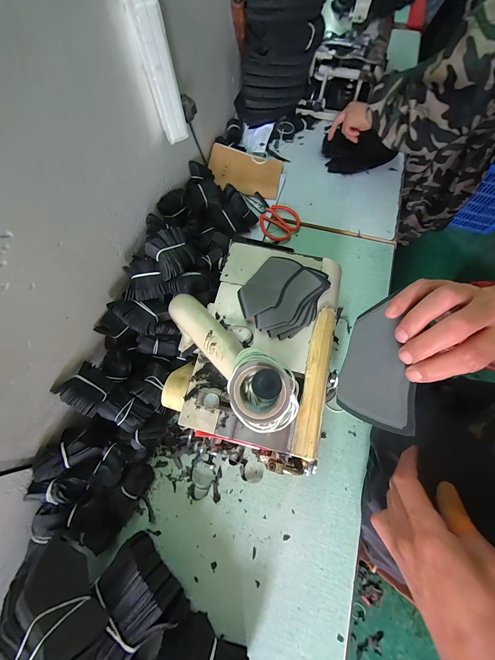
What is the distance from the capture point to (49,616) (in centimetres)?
32.2

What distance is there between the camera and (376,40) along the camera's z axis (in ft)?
2.00

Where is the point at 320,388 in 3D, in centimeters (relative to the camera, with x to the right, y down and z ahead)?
(11.6, 9.1, 39.8)

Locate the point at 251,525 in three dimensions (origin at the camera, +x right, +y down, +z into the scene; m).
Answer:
(0.007, 0.349, 0.463)

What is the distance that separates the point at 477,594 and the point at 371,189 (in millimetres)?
764

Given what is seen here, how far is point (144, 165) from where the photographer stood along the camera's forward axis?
0.45 metres

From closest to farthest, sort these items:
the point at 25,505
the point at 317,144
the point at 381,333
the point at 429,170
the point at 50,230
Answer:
the point at 381,333
the point at 50,230
the point at 25,505
the point at 429,170
the point at 317,144

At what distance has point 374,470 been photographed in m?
0.42

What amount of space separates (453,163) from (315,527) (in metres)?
0.93

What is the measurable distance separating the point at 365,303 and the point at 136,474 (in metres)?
0.59

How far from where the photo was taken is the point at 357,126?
1.984ft

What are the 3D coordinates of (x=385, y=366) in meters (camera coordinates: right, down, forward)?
(0.135, 0.035, 0.244)

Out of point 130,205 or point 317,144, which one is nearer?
point 130,205

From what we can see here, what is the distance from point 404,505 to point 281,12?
0.92 meters

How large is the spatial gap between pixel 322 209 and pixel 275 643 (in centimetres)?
85.5

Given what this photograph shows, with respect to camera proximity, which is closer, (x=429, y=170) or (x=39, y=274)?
(x=39, y=274)

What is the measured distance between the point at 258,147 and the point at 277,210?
225 mm

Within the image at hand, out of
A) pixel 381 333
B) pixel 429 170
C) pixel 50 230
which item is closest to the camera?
pixel 381 333

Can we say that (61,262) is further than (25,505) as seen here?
No

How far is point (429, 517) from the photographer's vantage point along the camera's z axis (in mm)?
212

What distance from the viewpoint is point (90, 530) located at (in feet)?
1.43

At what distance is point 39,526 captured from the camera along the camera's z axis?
1.433 feet

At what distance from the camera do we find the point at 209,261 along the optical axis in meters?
0.52
